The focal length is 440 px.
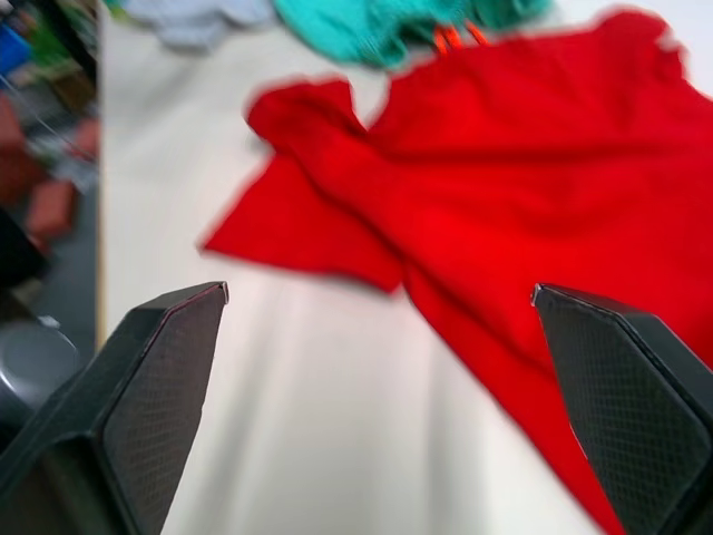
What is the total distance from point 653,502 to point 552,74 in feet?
1.06

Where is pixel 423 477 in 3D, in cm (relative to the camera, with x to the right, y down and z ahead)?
(2.5, 7.9, 16.2)

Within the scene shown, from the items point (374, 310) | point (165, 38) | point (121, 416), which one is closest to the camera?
point (121, 416)

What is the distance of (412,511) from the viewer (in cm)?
15.5

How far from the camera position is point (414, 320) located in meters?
0.21

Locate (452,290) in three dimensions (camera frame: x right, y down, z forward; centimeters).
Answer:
(4.4, 1.2, 20.3)

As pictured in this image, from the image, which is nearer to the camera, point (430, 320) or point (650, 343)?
point (650, 343)

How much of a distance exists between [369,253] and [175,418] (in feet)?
0.53

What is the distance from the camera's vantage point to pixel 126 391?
5.9 centimetres

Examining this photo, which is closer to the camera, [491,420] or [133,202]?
[491,420]

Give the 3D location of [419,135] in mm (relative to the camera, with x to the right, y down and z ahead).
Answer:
(41, -87, 294)

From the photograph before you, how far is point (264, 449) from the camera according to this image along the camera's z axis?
177 mm

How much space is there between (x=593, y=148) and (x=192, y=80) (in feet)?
1.12

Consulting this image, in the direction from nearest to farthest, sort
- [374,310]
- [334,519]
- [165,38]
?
1. [334,519]
2. [374,310]
3. [165,38]

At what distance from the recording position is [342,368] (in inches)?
7.73

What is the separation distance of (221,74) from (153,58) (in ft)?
0.30

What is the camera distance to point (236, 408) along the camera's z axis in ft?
0.63

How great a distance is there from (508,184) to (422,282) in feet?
0.29

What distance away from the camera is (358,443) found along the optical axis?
0.17 meters

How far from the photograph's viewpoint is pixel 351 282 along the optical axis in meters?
0.23

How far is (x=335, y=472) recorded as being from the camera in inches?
6.61

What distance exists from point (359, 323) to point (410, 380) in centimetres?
3.8
